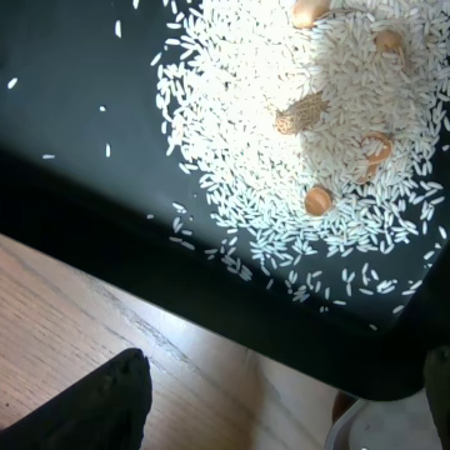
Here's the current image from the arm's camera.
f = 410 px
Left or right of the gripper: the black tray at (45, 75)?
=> left
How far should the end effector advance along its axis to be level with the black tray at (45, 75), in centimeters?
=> 13 cm
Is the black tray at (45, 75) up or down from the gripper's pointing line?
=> up
